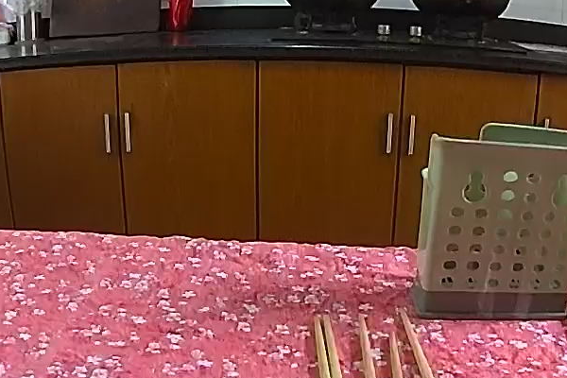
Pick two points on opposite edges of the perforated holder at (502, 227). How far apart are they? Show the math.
True size ≈ 15.7 cm
Edge pixels: (501, 318), (518, 124)
Apparent size = √((518 - 501)² + (318 - 124)²) = 195 px
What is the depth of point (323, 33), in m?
1.61
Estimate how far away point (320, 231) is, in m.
1.63
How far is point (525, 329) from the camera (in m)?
0.44
